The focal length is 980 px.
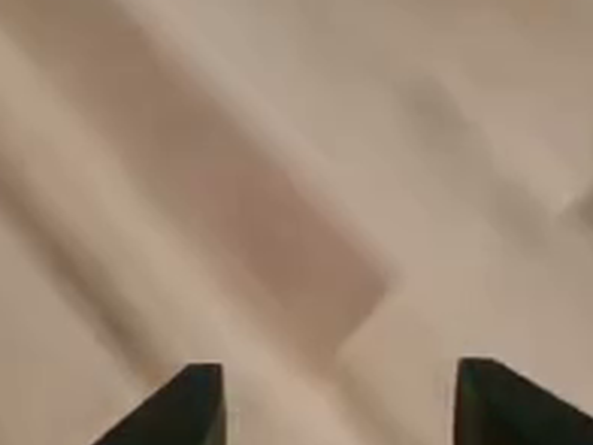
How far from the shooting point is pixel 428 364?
0.863 ft

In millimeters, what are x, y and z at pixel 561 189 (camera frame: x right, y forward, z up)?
(65, 243, 8)

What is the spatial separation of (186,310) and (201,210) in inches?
1.22

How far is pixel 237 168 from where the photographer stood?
0.28 metres

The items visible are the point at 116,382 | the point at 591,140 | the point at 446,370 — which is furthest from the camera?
the point at 116,382

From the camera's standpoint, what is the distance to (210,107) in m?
0.29

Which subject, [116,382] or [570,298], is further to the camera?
[116,382]

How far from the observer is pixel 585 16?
0.777ft

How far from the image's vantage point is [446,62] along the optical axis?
0.25 meters

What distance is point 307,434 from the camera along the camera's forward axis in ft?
0.92

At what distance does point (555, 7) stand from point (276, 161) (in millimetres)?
85

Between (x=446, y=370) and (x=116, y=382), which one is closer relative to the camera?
(x=446, y=370)

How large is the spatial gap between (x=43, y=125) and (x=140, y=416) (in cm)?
23.9

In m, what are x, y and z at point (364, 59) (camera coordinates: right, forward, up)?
(0.018, 0.263, 0.043)

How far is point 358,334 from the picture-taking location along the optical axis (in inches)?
10.68

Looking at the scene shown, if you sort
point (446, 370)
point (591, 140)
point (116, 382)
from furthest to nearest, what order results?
point (116, 382), point (446, 370), point (591, 140)

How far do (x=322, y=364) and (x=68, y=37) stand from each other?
0.425ft

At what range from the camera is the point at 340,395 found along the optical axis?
0.28 meters

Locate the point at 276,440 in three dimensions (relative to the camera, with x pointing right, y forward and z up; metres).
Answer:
(-0.006, 0.286, -0.064)

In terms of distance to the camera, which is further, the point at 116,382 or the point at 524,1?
the point at 116,382

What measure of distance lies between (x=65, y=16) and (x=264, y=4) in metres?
0.07

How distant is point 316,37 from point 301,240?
0.06m

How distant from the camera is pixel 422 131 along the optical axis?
0.845ft
